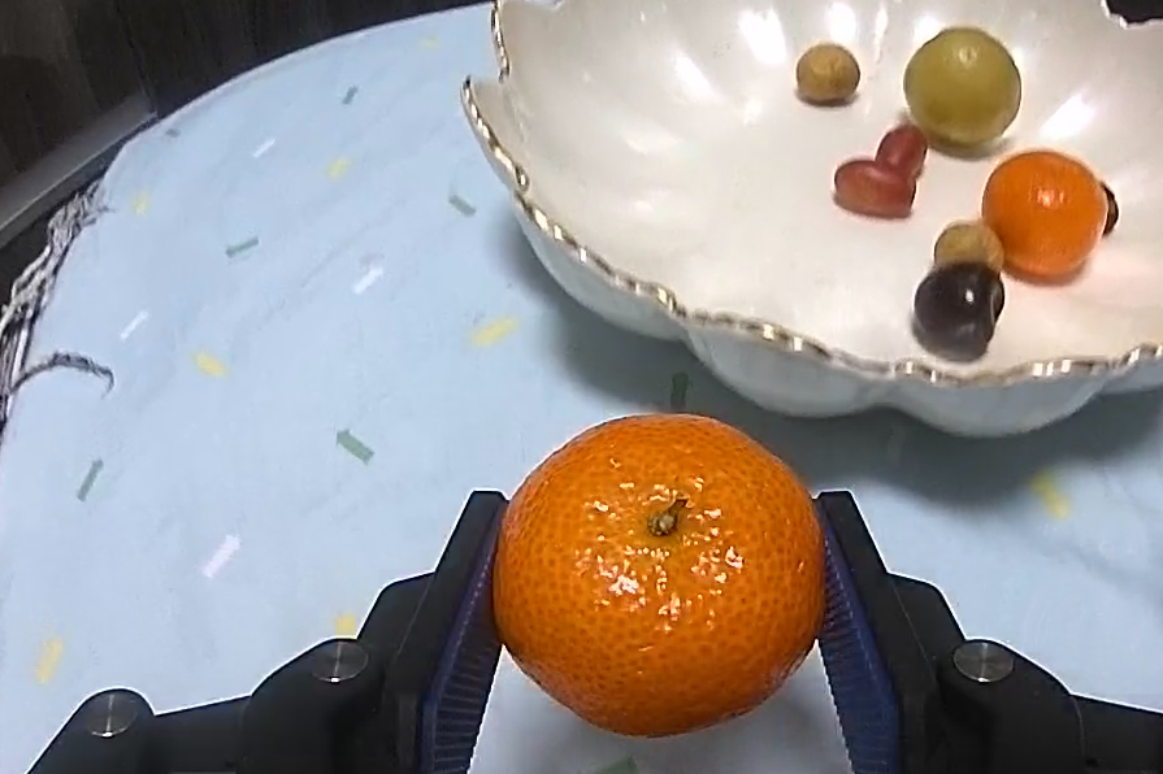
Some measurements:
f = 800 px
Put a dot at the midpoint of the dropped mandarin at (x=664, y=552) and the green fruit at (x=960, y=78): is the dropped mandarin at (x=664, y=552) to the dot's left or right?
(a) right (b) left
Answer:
(b) left
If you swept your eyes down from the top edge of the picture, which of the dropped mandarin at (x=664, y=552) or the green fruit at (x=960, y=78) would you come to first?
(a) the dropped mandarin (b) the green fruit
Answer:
(b) the green fruit
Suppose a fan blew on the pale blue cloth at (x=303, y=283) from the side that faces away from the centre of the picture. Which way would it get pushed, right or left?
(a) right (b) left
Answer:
(a) right
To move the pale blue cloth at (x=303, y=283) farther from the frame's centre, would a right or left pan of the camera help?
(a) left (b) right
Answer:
(b) right
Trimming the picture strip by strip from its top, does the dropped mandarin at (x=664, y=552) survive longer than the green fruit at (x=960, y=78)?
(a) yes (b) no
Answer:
(a) yes
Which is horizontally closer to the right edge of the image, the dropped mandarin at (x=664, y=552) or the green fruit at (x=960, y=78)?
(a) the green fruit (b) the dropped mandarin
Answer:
(a) the green fruit
